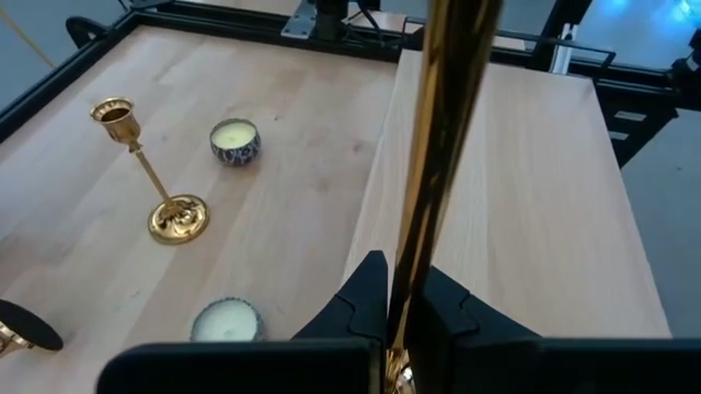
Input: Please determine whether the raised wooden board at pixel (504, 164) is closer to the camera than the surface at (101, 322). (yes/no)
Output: yes
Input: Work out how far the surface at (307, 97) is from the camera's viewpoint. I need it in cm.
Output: Around 55.6 centimeters.
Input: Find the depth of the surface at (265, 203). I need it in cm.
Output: 43.2 centimeters or so.
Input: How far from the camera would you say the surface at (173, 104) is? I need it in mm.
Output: 533 millimeters, roughly.
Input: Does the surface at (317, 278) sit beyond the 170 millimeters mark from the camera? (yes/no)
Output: yes
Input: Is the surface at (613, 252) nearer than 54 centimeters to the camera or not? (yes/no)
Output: yes
